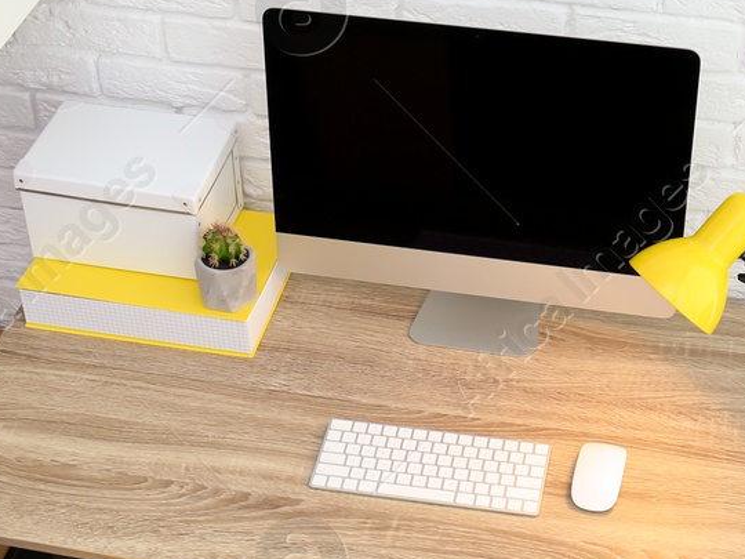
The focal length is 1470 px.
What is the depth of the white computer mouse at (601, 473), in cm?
200.8
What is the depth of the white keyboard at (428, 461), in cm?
203.3
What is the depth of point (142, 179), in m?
2.223
